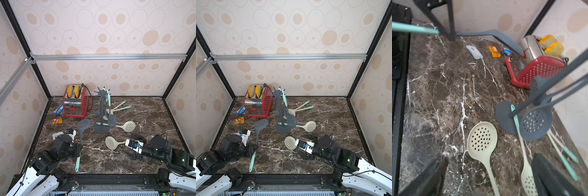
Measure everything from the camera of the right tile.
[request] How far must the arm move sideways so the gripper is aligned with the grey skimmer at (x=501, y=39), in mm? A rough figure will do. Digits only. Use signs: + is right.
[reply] +24
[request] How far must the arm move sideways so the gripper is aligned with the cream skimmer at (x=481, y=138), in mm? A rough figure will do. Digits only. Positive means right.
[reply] -28
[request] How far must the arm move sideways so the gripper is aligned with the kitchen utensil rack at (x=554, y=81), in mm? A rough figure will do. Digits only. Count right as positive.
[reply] +166
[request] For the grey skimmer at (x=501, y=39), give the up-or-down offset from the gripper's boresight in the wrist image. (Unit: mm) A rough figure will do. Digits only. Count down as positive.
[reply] -86
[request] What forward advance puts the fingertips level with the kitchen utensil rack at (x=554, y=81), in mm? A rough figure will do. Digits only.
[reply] 211
